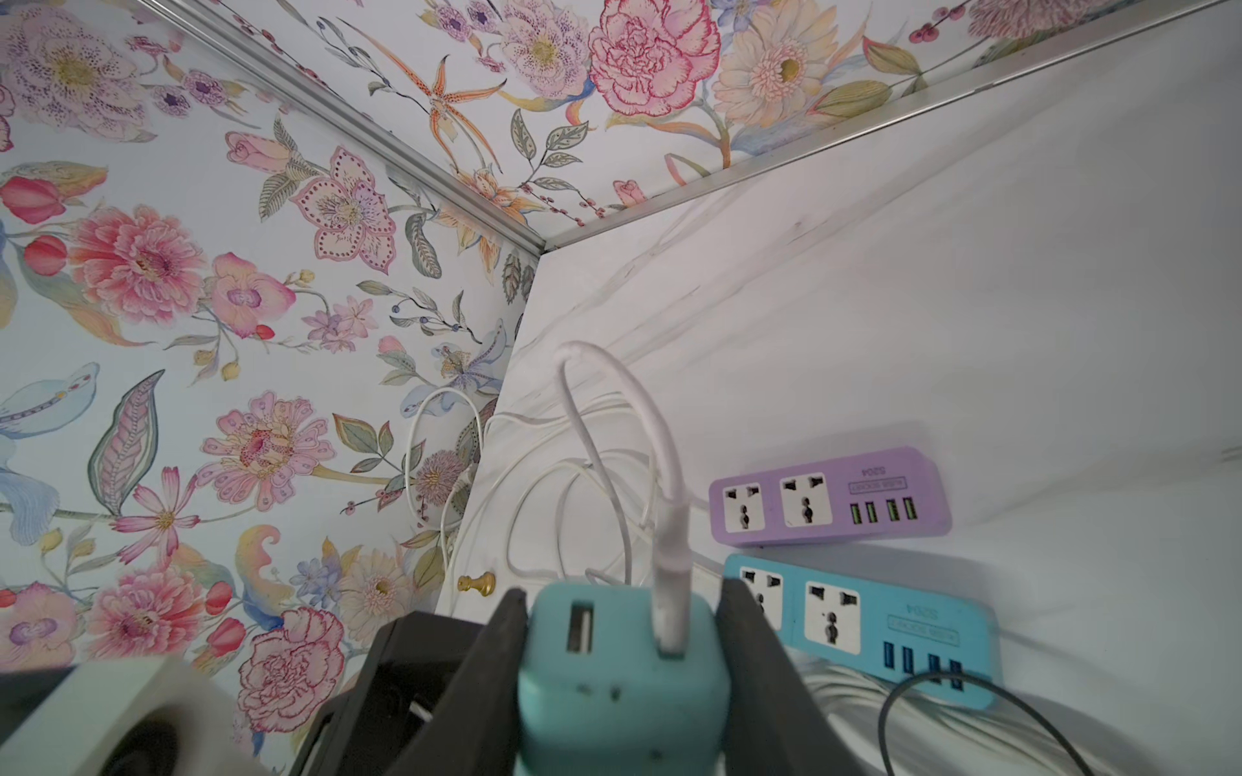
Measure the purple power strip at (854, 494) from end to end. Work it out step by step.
True size ≈ 15.9 cm
Edges: (710, 504), (942, 489)
Apparent size = √((942 - 710)² + (504 - 489)²) = 232 px
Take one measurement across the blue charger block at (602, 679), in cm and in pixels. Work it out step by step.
True size ≈ 3.6 cm
Edges: (518, 679), (729, 680)
Apparent size = √((729 - 518)² + (680 - 679)²) = 211 px
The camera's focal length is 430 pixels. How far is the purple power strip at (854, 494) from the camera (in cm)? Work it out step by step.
Distance = focal length × true size / apparent size = 430 × 15.9 / 232 = 29.5 cm
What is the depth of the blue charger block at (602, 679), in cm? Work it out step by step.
Distance = focal length × true size / apparent size = 430 × 3.6 / 211 = 7.3 cm
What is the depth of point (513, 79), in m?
0.520
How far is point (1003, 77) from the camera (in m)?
0.353
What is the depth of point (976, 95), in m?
0.351
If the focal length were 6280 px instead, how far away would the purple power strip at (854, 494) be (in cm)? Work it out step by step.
Distance = focal length × true size / apparent size = 6280 × 15.9 / 232 = 430.4 cm
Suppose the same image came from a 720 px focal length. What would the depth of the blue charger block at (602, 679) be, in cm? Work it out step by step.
Distance = focal length × true size / apparent size = 720 × 3.6 / 211 = 12.3 cm
